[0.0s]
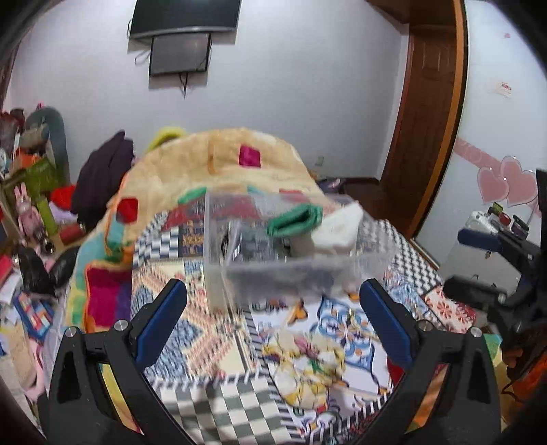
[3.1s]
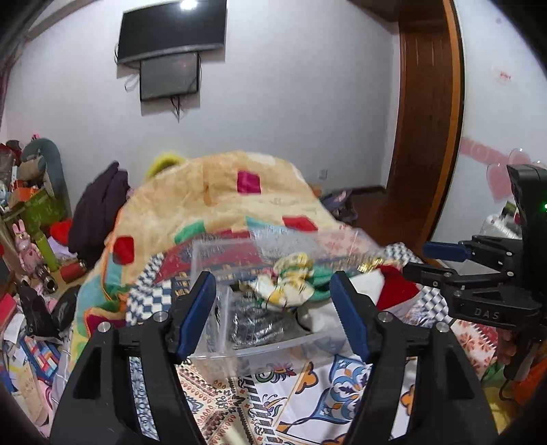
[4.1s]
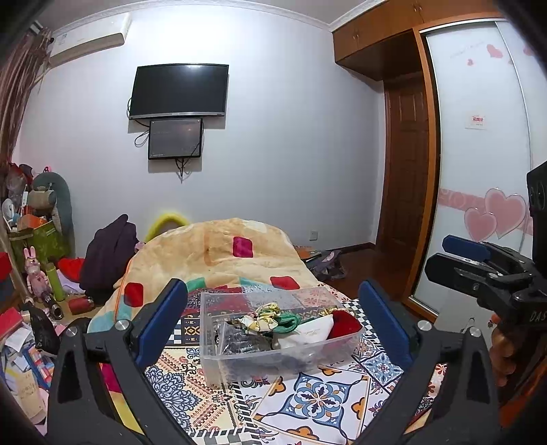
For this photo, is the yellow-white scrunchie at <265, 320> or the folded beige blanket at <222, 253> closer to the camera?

the yellow-white scrunchie

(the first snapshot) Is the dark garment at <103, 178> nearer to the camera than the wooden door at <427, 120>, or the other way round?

the dark garment

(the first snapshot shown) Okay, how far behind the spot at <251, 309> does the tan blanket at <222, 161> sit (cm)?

46.5 cm

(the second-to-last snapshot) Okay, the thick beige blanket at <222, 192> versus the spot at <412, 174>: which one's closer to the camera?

the thick beige blanket at <222, 192>

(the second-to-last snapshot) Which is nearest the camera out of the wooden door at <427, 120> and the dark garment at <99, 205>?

the dark garment

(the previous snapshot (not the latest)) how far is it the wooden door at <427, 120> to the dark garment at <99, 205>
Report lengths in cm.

238.8 cm

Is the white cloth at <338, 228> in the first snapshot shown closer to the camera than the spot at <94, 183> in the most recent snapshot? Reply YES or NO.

YES

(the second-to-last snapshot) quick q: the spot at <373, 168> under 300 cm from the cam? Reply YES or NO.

YES

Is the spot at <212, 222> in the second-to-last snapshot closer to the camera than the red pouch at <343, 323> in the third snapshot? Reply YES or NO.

NO

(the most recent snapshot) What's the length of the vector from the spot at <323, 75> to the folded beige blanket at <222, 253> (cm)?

186.1 cm

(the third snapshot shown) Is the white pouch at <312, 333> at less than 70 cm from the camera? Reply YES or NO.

YES

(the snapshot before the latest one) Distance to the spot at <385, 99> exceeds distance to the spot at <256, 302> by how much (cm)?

148.7 cm

